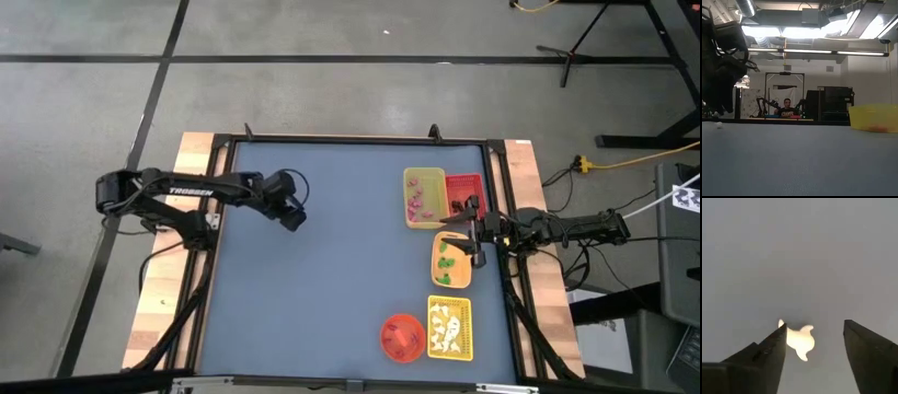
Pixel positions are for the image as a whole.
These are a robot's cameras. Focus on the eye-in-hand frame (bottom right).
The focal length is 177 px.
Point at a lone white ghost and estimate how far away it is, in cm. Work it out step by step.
Position in the image: (800, 340)
Edge pixels: (799, 330), (802, 359)
Size in pixels = √((802 − 799)² + (359 − 330)²) = 29 px
Real size ≈ 2.5 cm
Depth = focal length × real size / size in pixels = 177 × 2.5 / 29 = 15.3 cm
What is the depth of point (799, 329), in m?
0.148
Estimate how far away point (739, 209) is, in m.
0.132
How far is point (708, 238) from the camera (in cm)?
12.9
